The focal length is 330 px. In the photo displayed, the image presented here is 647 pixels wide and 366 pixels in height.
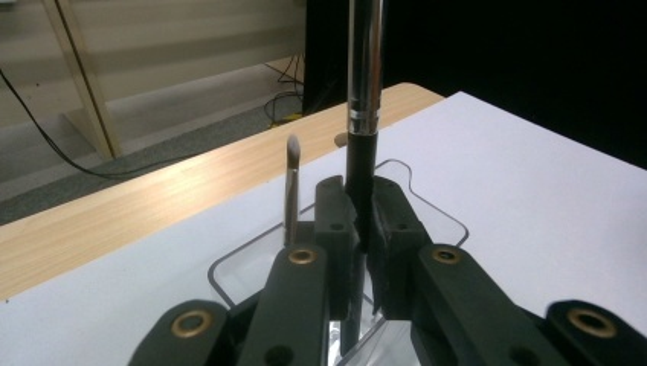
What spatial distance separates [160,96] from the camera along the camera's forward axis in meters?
1.71

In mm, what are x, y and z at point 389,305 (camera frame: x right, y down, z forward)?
(16, 30, 81)

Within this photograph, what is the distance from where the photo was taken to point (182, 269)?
23.7 cm

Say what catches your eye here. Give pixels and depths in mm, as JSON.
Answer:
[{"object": "chrome ferrule", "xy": [363, 115], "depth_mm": 83}]

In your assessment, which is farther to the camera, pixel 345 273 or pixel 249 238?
pixel 249 238

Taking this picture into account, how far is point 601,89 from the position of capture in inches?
30.59

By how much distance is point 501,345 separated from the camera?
0.05m

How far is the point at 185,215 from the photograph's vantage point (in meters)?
0.31

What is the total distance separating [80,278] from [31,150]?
57.87 inches

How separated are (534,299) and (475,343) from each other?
26.0 centimetres

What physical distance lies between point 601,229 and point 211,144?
4.639 feet

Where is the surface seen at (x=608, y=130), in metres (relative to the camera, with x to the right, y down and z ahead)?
(0.685, -0.128, 0.793)

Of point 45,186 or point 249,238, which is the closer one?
point 249,238

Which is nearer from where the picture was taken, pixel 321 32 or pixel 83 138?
pixel 321 32

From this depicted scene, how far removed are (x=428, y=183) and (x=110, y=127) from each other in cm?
131.5

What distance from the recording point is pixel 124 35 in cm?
112.2

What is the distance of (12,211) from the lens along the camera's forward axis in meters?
1.08

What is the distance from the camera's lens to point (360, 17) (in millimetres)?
74
